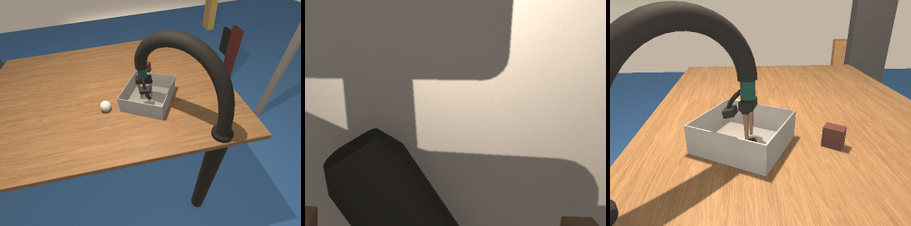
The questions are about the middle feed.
| camera-to-bin located at (402, 21) distance (centimeters) | 8.3 |
| pixel (305, 134) z distance from camera (centimeters) | 9.0 |
| estimated depth of pixel (350, 138) (centimeters) | 9.1 |
| depth to pixel (565, 33) (centimeters) | 8.7 |
| camera-to-pixel (564, 10) distance (centimeters) | 8.5 |
